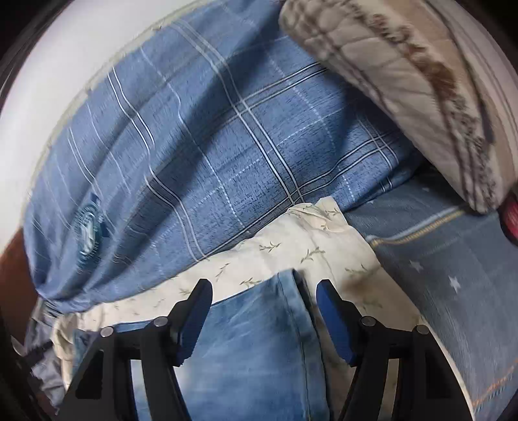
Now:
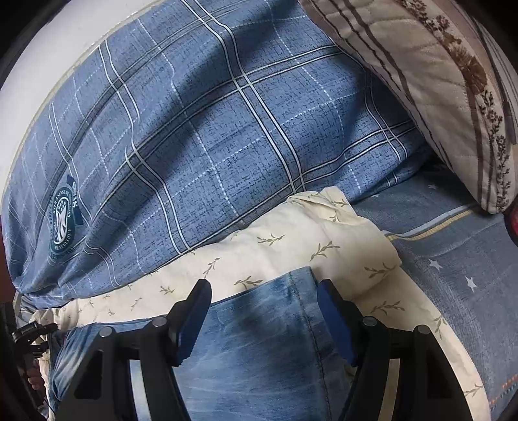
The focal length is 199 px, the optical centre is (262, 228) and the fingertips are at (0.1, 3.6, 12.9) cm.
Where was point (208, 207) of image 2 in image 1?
[218, 221]
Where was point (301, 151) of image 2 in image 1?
[295, 168]
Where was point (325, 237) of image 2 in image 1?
[313, 243]
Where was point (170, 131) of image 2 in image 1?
[182, 156]
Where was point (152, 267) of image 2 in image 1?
[173, 273]
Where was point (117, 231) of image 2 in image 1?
[141, 242]
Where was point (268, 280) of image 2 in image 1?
[264, 280]
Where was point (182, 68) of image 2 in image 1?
[186, 99]
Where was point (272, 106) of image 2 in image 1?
[268, 128]
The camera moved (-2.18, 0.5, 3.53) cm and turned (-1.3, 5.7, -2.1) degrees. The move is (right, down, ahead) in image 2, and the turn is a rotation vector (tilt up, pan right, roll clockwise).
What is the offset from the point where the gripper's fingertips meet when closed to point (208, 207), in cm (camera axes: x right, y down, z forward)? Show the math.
In image 1: (218, 221)
Lens distortion: too large to triangulate
Depth by eye: about 21.6 cm
Right of the camera: about -6.1 cm
Down from the camera: about -2.3 cm
From the fingertips = (right, down, depth) - fingertips = (-6.1, -2.3, 21.6) - (0.1, 3.6, 12.9) = (-6.2, -5.9, 8.7) cm
Between the fingers? no
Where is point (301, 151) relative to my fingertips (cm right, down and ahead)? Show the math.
In image 1: (295, 168)
Lens distortion: small
Without the rotation = (295, 168) rotated by (1.3, -5.7, 2.1) degrees = (277, 165)
Parallax in x = 277 - 301 = -24 px
Pixels from centre = 277 - 262 = 15 px
Depth = (focal length * move right - pixels from centre * move ahead) / parallax = (199 * (-2.18) - 15 * 3.53) / (-24) = (-433.82 - 52.95) / (-24) = -486.77 / (-24) = 20.3 cm
Right of the camera: about 4.3 cm
Down from the camera: about -8.4 cm
From the fingertips = (right, down, depth) - fingertips = (4.3, -8.4, 20.3) - (0.1, 3.6, 12.9) = (4.2, -12.0, 7.4) cm
Between the fingers? no
